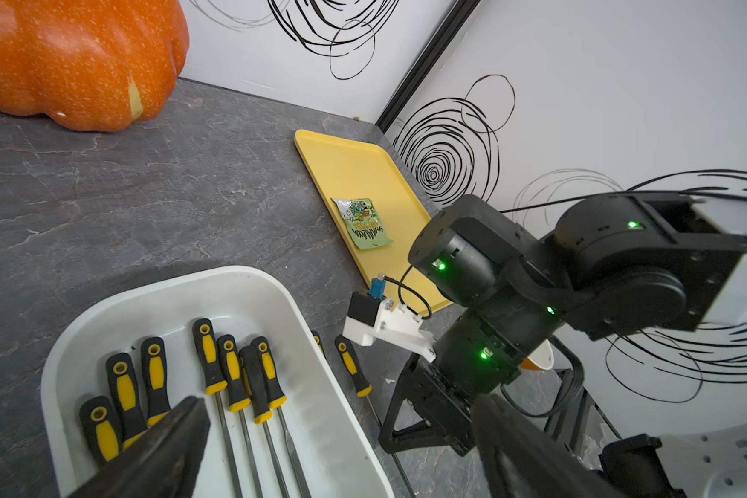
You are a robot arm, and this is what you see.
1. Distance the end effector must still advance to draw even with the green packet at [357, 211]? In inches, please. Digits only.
16.0
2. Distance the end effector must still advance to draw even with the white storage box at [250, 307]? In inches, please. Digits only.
6.5
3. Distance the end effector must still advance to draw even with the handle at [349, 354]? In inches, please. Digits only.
6.7
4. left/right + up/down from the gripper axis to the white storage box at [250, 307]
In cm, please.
8.9 left / 9.2 down
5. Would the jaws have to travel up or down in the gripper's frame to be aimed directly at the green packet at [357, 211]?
down
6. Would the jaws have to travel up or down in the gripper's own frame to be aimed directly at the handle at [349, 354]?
down
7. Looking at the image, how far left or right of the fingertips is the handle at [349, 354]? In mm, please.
11 right
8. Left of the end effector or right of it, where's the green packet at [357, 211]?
right
